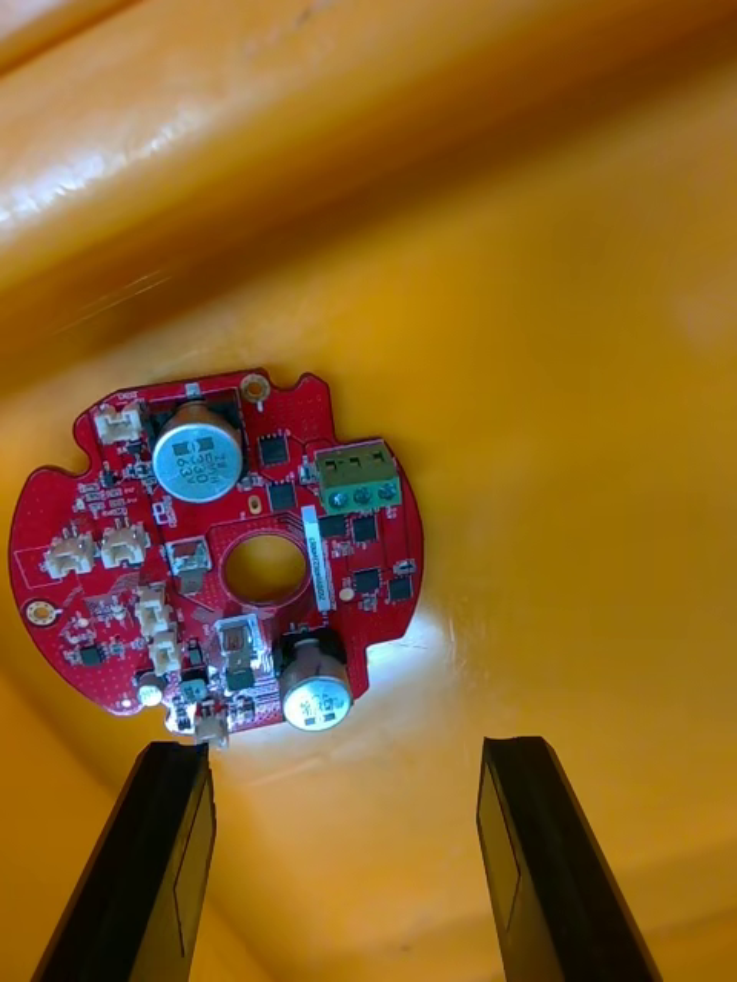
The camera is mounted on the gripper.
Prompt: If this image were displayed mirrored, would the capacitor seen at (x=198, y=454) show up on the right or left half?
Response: right

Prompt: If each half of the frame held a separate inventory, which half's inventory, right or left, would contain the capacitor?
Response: left

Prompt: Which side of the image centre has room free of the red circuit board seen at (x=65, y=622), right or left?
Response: right

